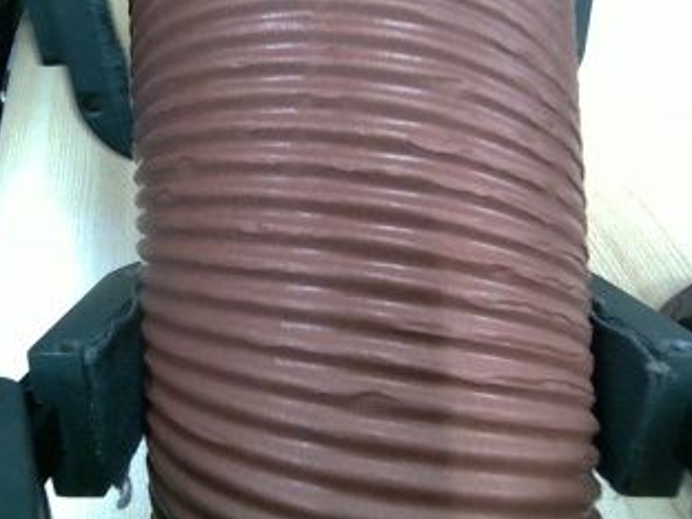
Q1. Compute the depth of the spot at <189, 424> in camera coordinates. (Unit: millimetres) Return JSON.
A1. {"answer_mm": 61}

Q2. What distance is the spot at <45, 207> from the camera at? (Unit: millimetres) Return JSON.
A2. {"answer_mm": 220}

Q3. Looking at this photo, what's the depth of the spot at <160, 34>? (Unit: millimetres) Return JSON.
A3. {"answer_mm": 67}

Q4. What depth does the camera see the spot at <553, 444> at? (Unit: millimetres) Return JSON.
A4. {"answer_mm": 62}

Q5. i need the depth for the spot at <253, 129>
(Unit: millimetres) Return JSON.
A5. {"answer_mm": 59}

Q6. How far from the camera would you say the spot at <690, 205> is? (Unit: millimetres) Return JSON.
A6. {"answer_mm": 236}

